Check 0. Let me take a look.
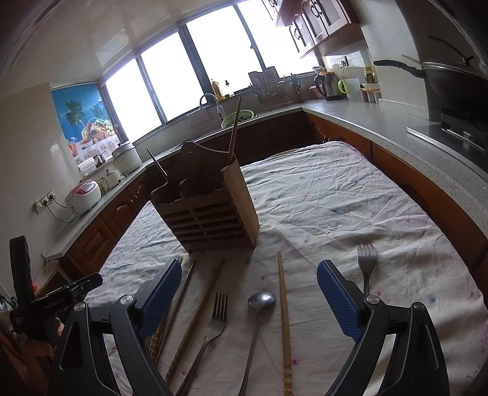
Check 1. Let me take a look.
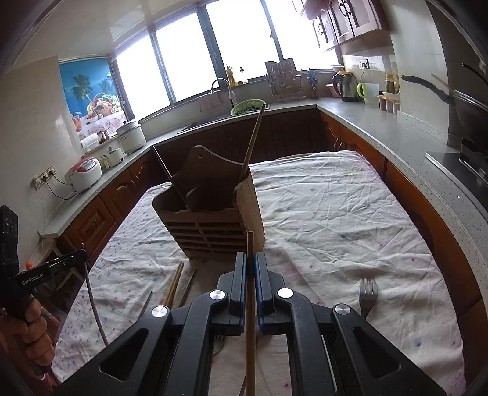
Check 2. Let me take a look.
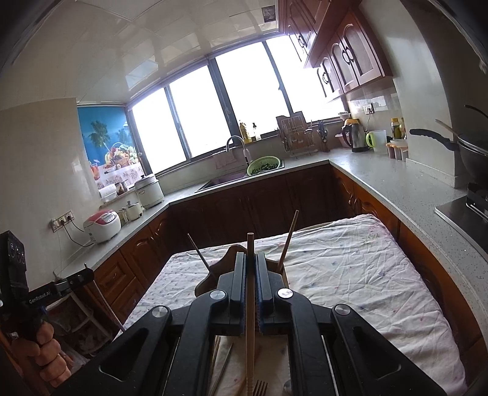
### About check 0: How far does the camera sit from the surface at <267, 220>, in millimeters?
The camera depth at the surface at <267, 220> is 349 mm.

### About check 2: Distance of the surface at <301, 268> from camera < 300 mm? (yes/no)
No

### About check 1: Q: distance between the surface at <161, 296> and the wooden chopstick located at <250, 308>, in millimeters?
The 3D distance between the surface at <161, 296> and the wooden chopstick located at <250, 308> comes to 247 mm.

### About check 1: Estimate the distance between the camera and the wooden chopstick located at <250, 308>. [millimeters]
Measured from the camera, the wooden chopstick located at <250, 308> is 104 mm away.

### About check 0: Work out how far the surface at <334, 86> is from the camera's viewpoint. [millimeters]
In camera coordinates, the surface at <334, 86> has a depth of 1095 mm.

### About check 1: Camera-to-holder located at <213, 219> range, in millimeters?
Measured from the camera, the holder located at <213, 219> is 247 mm away.

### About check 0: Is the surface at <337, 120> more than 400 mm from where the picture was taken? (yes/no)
Yes

